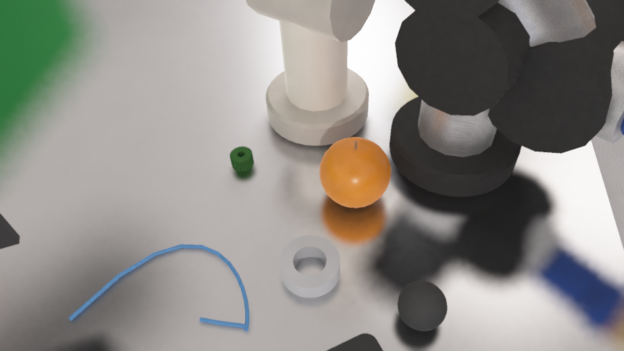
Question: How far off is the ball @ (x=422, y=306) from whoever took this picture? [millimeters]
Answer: The photo places the ball @ (x=422, y=306) at a depth of 416 millimeters.

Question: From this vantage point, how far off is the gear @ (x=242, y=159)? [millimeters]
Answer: The distance between the lens and the gear @ (x=242, y=159) is 569 millimeters.

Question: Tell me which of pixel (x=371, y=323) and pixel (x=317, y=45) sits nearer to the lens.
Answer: Of pixel (x=371, y=323) and pixel (x=317, y=45), the lower depth value goes to pixel (x=371, y=323).

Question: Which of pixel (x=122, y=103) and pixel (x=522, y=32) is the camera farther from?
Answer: In terms of distance to the camera, between pixel (x=122, y=103) and pixel (x=522, y=32) the larger belongs to pixel (x=122, y=103).

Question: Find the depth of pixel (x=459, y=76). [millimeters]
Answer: The scene depth at pixel (x=459, y=76) is 436 millimeters.

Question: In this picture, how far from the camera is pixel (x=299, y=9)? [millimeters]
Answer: The depth of pixel (x=299, y=9) is 476 millimeters.

